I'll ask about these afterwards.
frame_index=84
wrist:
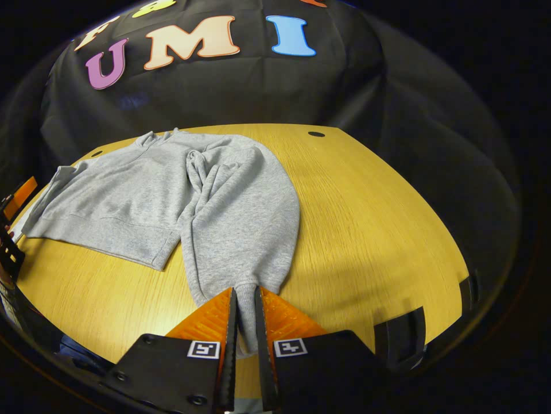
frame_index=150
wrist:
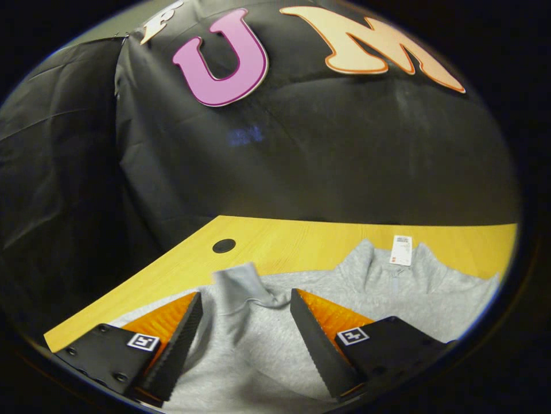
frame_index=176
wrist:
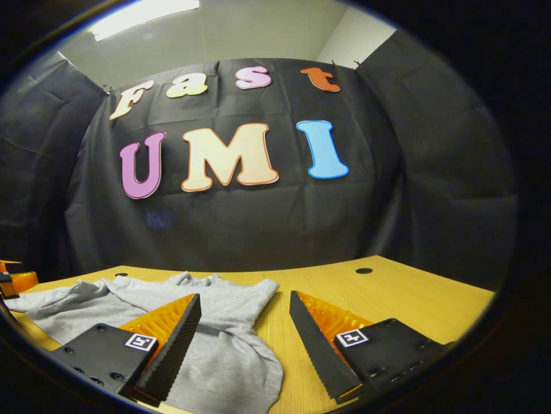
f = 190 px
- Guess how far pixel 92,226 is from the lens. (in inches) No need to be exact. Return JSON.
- {"estimate_in": 24}
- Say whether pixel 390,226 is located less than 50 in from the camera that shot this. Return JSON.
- {"estimate": true}
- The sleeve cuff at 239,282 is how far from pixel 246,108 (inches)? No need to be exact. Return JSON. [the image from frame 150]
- {"estimate_in": 15}
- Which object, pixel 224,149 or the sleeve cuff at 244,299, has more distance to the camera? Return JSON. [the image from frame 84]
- {"estimate": "pixel 224,149"}
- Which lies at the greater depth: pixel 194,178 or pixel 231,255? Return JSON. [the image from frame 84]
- {"estimate": "pixel 194,178"}
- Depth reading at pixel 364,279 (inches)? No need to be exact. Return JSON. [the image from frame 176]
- {"estimate_in": 18}
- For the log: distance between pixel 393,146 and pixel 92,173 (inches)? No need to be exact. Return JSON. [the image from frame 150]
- {"estimate_in": 39}
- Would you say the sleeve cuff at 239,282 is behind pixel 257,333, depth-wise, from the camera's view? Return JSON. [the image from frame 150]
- {"estimate": true}
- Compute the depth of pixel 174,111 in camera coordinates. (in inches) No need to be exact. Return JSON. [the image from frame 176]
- {"estimate_in": 26}
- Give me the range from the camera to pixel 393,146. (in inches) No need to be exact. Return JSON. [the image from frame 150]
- {"estimate_in": 11}
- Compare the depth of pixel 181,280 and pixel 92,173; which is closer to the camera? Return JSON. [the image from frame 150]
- {"estimate": "pixel 181,280"}
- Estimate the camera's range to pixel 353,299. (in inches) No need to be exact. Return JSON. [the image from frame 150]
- {"estimate_in": 8}
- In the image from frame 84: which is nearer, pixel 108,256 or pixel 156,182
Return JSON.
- {"estimate": "pixel 108,256"}
